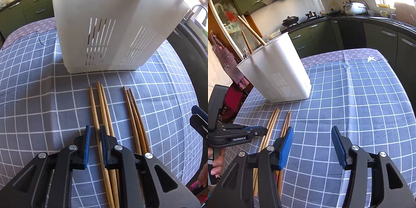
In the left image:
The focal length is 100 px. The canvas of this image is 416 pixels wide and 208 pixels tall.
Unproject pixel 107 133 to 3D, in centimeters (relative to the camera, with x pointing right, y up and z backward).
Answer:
(0.5, -3.9, -12.8)

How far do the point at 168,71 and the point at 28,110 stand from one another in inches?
12.29

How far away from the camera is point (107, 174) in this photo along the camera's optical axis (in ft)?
0.372

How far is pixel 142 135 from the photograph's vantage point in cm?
13.8

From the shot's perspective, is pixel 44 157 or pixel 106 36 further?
pixel 106 36

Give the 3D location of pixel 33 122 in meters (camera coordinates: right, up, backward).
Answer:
(-0.101, -0.026, -0.113)

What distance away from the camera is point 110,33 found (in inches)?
3.21

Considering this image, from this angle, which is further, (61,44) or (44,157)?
(61,44)

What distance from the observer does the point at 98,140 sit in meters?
0.126

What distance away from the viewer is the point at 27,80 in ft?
0.414

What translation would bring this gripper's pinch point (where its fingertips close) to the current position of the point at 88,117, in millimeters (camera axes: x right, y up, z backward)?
(-9, 18, -3)

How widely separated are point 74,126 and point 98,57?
0.098m

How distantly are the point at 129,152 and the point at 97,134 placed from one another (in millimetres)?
62

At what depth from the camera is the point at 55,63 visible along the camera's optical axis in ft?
0.474

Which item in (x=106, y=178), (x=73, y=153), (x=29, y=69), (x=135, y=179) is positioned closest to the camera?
(x=135, y=179)

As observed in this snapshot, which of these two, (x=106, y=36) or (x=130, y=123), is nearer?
(x=106, y=36)

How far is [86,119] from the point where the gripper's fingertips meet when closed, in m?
0.018

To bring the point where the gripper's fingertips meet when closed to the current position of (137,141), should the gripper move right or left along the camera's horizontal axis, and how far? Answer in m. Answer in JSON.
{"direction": "right", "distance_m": 0.064}

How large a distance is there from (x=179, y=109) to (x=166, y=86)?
0.063 m

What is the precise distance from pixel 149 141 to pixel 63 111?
0.144 meters

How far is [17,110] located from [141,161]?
0.583 ft

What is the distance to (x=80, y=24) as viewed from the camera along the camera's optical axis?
0.212 feet

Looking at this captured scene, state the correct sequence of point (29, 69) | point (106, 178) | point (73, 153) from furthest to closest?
point (29, 69)
point (106, 178)
point (73, 153)

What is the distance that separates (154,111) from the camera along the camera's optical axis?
0.160m

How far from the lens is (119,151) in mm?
75

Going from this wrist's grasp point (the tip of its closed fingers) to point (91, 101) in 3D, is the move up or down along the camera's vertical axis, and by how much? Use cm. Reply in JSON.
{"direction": "up", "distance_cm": 3.9}

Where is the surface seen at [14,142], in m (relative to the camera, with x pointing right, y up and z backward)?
(-0.136, -0.060, -0.095)
